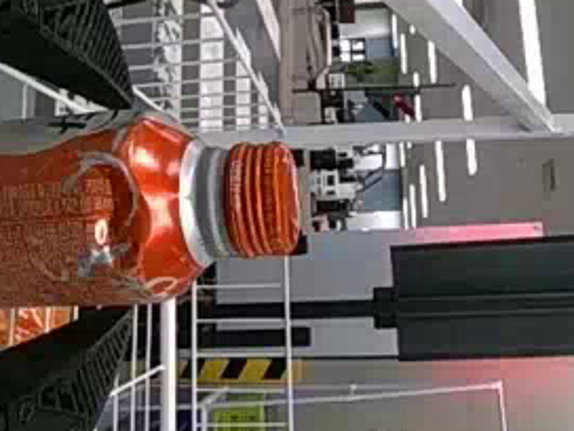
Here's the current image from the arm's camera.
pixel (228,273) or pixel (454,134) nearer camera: pixel (454,134)
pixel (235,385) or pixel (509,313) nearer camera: pixel (509,313)
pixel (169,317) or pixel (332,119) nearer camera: pixel (169,317)
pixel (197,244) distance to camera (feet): 0.5
